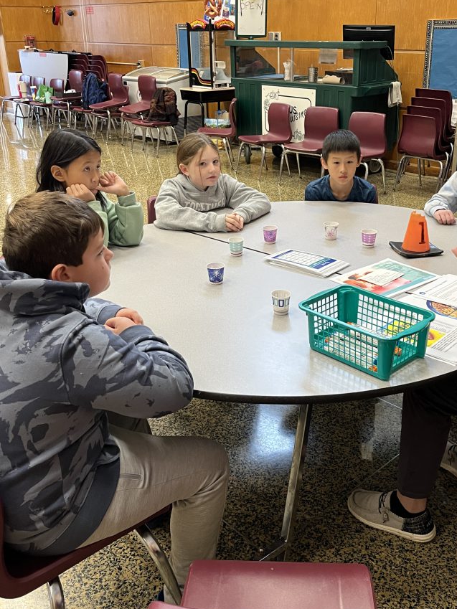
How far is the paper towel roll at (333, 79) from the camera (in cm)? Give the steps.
Endpoints: (321, 79), (343, 80)
Physical size ≈ 25.8 cm
Apparent size = √((343 - 321)² + (80 - 79)²) = 22 px
Focal length ≈ 580 px
Depth = focal length · physical size / apparent size = 580 · 25.8 / 22 = 680.2 cm
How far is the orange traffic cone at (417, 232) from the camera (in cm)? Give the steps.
Endpoints: (416, 211), (416, 252)
Physical size ≈ 16.5 cm
Apparent size = 252 - 211 = 41 px
Depth = focal length · physical size / apparent size = 580 · 16.5 / 41 = 233.4 cm
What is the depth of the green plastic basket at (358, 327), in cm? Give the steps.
Endpoints: (299, 306), (427, 346)
Physical size ≈ 37.2 cm
Apparent size = √((427 - 299)² + (346 - 306)²) = 134 px
Depth = focal length · physical size / apparent size = 580 · 37.2 / 134 = 161.0 cm
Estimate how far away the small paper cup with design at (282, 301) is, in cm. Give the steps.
Endpoints: (280, 290), (280, 315)
Physical size ≈ 8.2 cm
Apparent size = 315 - 290 = 25 px
Depth = focal length · physical size / apparent size = 580 · 8.2 / 25 = 190.2 cm
